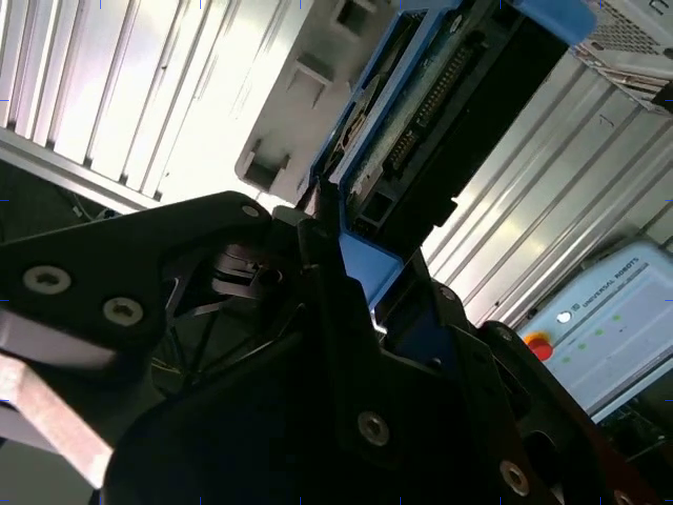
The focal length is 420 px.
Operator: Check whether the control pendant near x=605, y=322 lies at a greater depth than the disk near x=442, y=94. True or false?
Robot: true
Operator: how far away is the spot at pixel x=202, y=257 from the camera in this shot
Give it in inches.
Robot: 3.7 in
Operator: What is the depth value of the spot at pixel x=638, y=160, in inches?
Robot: 17.9 in
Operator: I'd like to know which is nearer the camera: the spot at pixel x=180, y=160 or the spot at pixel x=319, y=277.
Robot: the spot at pixel x=319, y=277
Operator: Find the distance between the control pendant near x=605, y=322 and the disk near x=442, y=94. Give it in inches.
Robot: 21.1 in
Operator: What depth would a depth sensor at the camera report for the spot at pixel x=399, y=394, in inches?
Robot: 3.2 in
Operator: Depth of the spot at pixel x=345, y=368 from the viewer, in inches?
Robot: 2.8 in
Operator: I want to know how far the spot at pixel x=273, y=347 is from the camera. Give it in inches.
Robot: 3.1 in
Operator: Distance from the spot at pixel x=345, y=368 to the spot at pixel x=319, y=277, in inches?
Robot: 1.0 in
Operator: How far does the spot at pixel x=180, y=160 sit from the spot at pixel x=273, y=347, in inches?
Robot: 16.7 in
